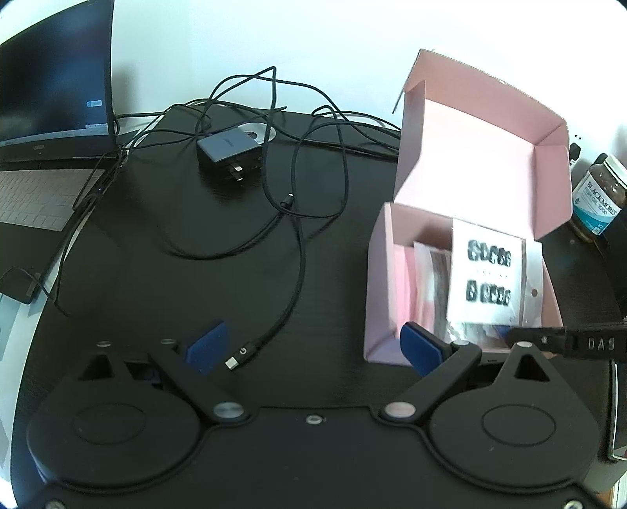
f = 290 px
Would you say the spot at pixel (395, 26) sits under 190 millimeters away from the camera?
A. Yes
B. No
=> B
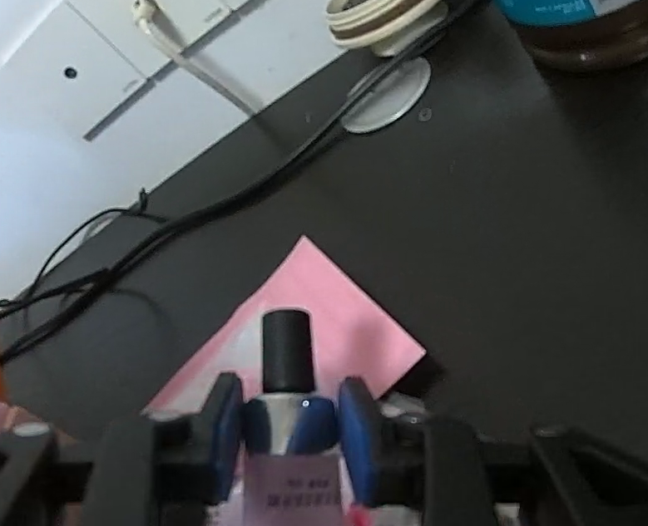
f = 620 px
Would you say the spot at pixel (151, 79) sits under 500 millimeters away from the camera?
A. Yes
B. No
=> A
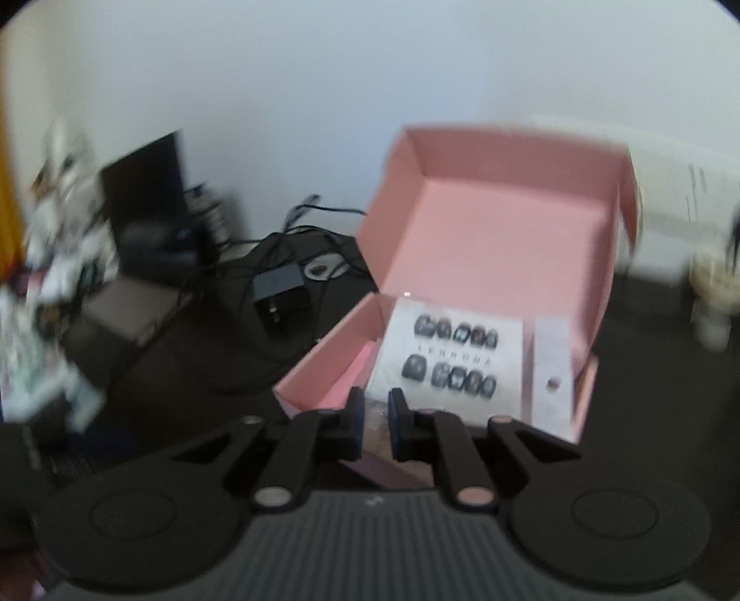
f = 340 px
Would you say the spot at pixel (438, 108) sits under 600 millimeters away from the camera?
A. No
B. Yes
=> B
